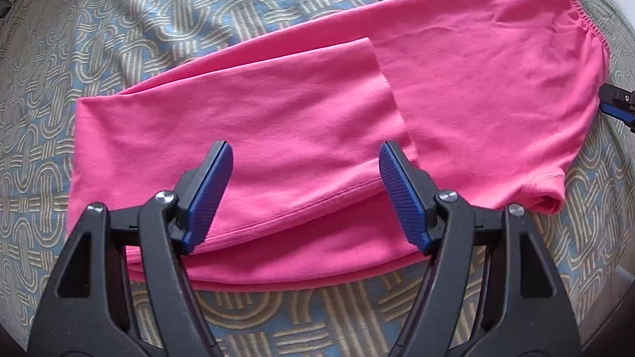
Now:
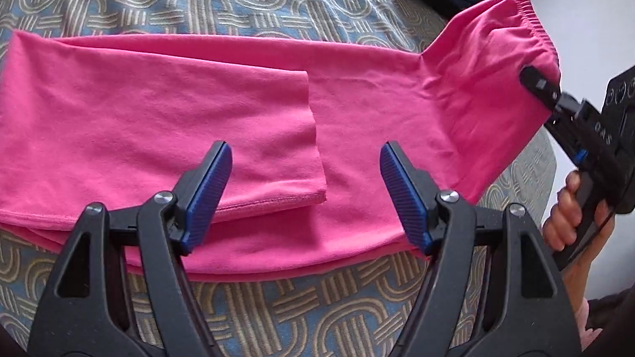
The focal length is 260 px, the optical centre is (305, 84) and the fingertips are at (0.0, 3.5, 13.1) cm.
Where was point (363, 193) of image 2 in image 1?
[465, 153]
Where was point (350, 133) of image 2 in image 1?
[437, 88]
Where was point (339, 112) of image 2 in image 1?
[418, 68]
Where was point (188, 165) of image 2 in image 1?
[263, 170]
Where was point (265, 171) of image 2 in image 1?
[347, 155]
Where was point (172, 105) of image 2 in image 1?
[237, 115]
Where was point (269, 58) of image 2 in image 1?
[327, 37]
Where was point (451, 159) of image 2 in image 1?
[555, 86]
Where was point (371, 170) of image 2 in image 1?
[470, 123]
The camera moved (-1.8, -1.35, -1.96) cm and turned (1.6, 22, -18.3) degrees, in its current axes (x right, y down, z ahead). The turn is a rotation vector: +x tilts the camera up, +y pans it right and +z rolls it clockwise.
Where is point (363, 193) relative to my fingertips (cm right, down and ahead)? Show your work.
In image 1: (465, 153)
Lens distortion: too large to triangulate
Depth by eye ~ 17.6 cm
Right of the camera ~ 4.3 cm
Down from the camera ~ 8.1 cm
From the fingertips = (right, down, depth) - fingertips = (4.3, 8.1, 17.6) - (0.0, 3.5, 13.1) = (4.3, 4.6, 4.5) cm
Would the fingertips close on that exact spot? no
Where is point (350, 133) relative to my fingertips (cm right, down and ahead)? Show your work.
In image 1: (437, 88)
Lens distortion: too large to triangulate
Depth by eye ~ 20.3 cm
Right of the camera = (x - centre x) * depth / focal length = (350 - 305) * 20.3 / 260 = 3.5 cm
Down from the camera = (y - centre y) * depth / focal length = (133 - 84) * 20.3 / 260 = 3.8 cm
From the fingertips = (right, down, depth) - fingertips = (3.5, 3.8, 20.3) - (0.0, 3.5, 13.1) = (3.5, 0.3, 7.2) cm
Would the fingertips close on that exact spot? no
